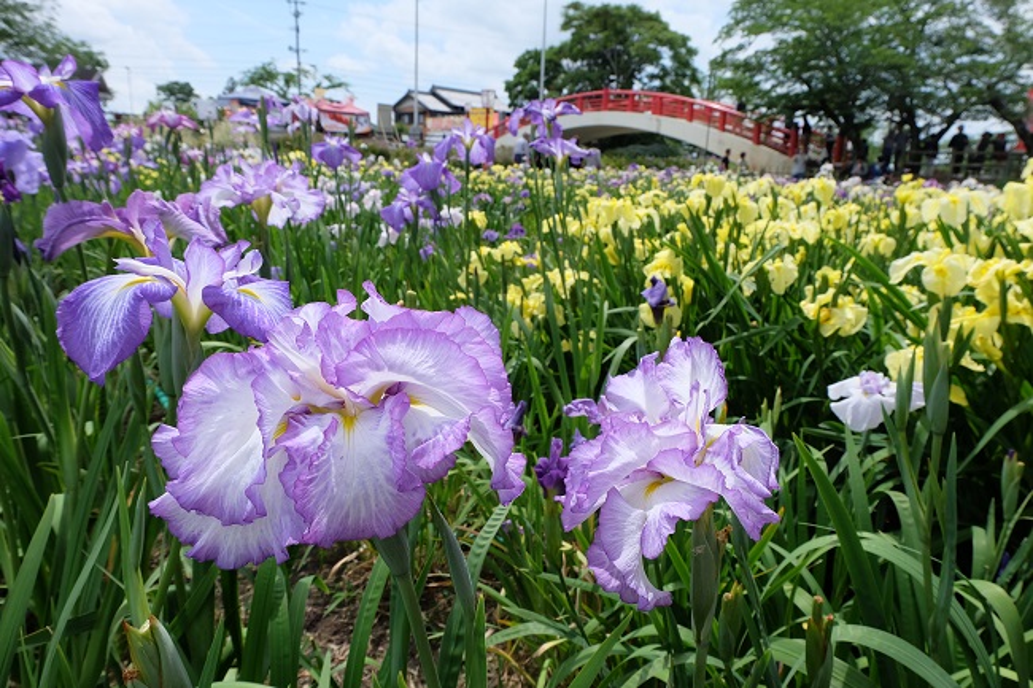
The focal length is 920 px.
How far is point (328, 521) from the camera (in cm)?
38.8
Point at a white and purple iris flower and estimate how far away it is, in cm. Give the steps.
Location: (332, 429)
Endpoints: (151, 502), (501, 363)
Size in pixels = sqrt((501 - 151)**2 + (502 - 363)**2) = 377 px
Actual size ~ 16.0 cm
Depth = focal length * actual size / size in pixels = 920 * 16.0 / 377 = 39.0 cm
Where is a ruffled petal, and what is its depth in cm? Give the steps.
Location: (220, 442)
Endpoints: (216, 518), (223, 353)
Size in pixels = sqrt((223 - 216)**2 + (518 - 353)**2) = 165 px
Actual size ~ 7.0 cm
Depth = focal length * actual size / size in pixels = 920 * 7.0 / 165 = 39.0 cm
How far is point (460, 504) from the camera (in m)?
0.456
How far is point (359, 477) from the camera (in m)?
0.388
